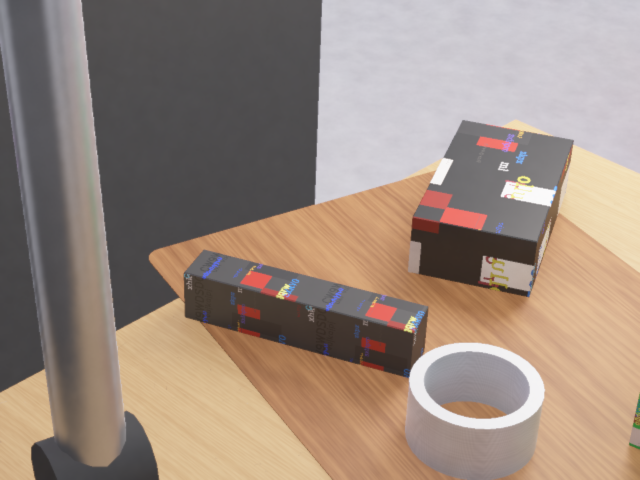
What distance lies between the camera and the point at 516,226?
1129 millimetres

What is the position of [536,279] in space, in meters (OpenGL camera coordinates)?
(0.186, -0.034, -1.165)

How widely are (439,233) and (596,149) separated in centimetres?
201.3

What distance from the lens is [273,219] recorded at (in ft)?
4.041

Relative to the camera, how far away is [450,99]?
325.2 cm

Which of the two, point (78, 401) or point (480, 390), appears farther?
point (480, 390)

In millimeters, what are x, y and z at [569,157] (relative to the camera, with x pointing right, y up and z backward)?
(229, 76, -1248)

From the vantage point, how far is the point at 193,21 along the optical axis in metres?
1.426

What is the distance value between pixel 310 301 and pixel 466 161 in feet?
0.809

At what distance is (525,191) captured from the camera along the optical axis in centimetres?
117.7

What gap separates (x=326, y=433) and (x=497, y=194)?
0.966 feet

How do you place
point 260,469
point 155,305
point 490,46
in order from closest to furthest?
point 260,469 < point 155,305 < point 490,46

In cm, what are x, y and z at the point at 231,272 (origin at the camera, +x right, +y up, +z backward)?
(-7.0, -2.6, -108.0)

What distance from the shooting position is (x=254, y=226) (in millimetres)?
1221

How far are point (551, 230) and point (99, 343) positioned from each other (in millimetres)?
584

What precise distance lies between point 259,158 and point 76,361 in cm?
87.7

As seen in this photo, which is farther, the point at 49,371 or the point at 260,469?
the point at 260,469

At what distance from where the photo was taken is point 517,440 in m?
0.945

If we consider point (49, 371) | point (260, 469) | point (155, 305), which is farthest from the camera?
point (155, 305)

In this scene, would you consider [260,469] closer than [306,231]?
Yes

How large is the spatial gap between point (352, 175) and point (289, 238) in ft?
5.710

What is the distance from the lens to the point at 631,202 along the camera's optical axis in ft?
4.195

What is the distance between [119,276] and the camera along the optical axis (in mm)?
1504
